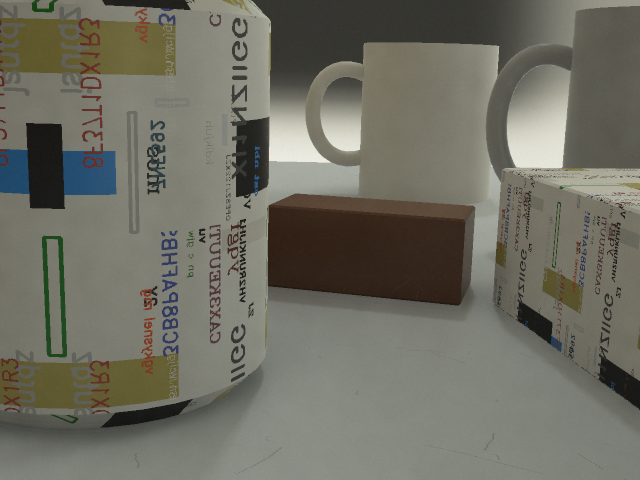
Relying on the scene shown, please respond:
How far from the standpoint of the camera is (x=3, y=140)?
0.174 m

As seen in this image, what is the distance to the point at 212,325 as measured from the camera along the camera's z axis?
19.7 centimetres

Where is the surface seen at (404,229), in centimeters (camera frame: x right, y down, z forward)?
(3.0, -0.4, 30.0)

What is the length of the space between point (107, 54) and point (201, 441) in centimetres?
8.6

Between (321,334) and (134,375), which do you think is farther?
(321,334)

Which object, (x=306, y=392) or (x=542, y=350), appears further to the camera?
(x=542, y=350)

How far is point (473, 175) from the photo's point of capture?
524 mm

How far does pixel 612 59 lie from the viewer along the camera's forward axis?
34.8cm

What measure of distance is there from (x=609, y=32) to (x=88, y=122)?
25.0 cm

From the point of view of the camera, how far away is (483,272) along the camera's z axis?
351 millimetres

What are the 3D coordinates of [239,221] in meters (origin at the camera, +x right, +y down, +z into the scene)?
(-0.019, -0.004, 0.199)

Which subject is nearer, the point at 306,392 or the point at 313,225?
the point at 306,392

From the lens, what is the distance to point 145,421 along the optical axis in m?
0.196

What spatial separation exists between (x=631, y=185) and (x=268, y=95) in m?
0.118

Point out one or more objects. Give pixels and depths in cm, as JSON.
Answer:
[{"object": "mug", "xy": [416, 121], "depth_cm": 51.0}]

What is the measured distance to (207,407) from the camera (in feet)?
0.677

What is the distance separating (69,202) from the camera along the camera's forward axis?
17.6 cm
